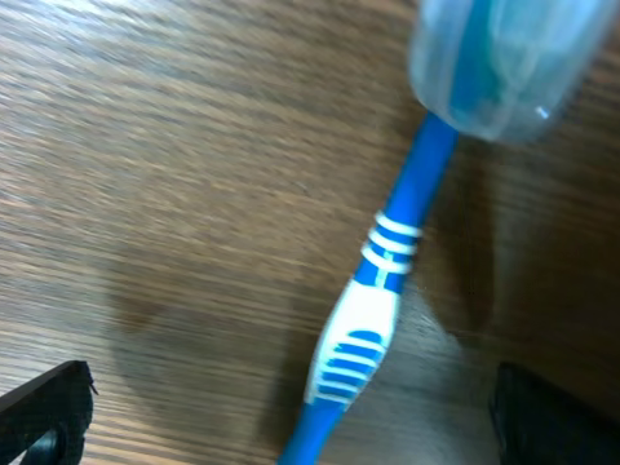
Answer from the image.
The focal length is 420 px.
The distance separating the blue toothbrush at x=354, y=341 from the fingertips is 0.021m.
